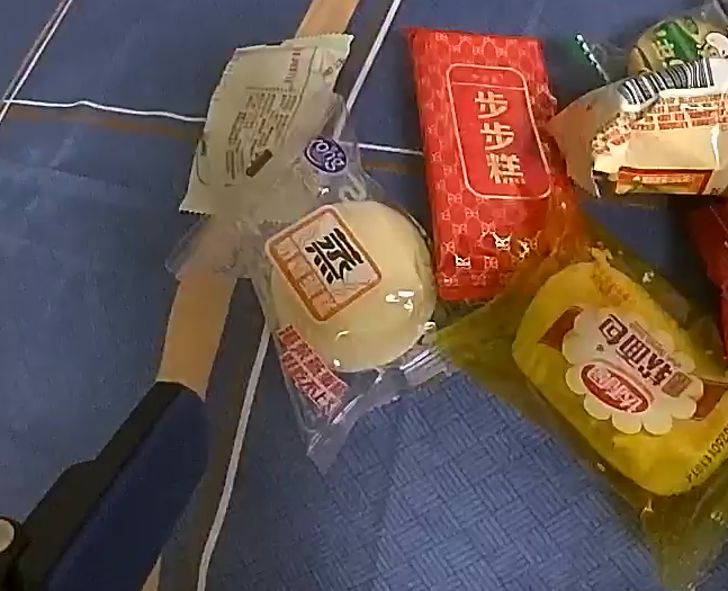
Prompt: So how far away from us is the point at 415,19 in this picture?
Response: 11.6 in

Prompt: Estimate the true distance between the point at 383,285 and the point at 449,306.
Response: 1.0 in

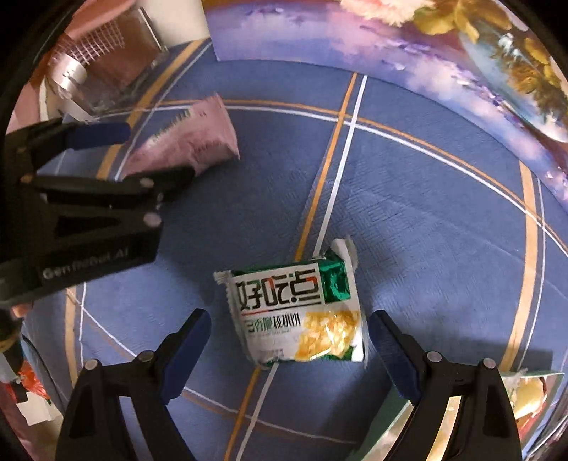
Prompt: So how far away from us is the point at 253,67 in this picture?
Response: 6.1 in

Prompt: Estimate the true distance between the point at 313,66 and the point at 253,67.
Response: 2.3 in

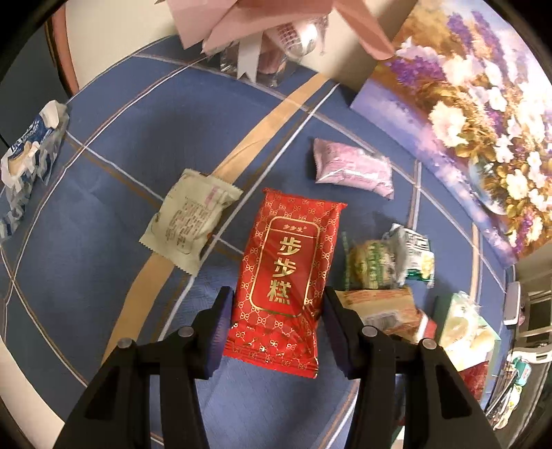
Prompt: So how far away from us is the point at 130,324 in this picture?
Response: 5.6 in

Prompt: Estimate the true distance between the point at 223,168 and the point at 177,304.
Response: 5.5 in

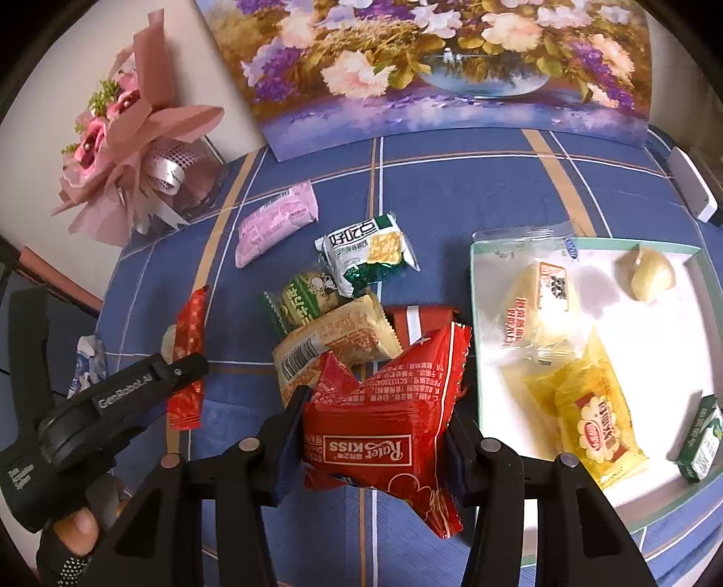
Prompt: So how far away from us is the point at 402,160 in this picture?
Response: 11.2 in

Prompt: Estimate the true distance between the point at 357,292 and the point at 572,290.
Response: 6.3 in

